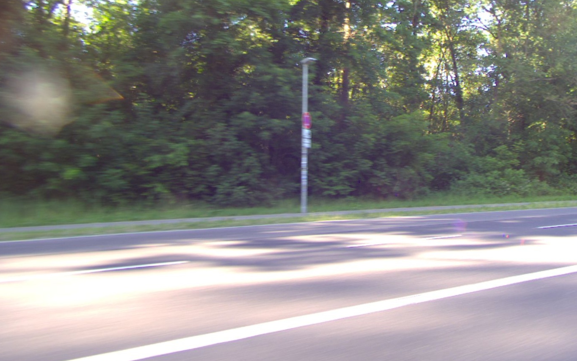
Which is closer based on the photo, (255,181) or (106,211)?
(106,211)

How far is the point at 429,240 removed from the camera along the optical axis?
8159 mm

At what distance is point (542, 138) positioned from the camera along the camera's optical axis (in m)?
25.1

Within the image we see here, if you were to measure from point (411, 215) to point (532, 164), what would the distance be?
17814 millimetres

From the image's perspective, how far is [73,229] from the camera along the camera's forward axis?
31.0 ft

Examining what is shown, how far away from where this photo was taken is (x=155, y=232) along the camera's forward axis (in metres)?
9.01

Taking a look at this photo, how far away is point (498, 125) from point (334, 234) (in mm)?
23791

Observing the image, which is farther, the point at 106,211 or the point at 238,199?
the point at 238,199

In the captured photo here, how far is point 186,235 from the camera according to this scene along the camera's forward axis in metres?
8.56

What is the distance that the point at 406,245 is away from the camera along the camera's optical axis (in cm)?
765

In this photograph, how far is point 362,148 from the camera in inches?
723

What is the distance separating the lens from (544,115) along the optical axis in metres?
27.0

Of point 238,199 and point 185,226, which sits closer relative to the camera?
point 185,226

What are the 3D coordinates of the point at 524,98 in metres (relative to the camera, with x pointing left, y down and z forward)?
(-16.90, -5.61, 28.52)

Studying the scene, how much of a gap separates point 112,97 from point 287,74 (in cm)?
705

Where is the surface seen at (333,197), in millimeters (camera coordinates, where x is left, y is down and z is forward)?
(-1993, 697, 18114)

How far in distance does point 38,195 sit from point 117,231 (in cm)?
655

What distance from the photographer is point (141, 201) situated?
15.0 m

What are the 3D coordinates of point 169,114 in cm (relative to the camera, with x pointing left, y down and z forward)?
(446, -241, 1592)

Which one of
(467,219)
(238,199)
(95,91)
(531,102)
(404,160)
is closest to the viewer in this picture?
(467,219)

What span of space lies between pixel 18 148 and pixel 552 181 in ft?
91.8

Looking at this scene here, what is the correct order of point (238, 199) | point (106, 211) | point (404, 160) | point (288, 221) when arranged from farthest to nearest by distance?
point (404, 160)
point (238, 199)
point (106, 211)
point (288, 221)

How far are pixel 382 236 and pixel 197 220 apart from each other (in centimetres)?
493
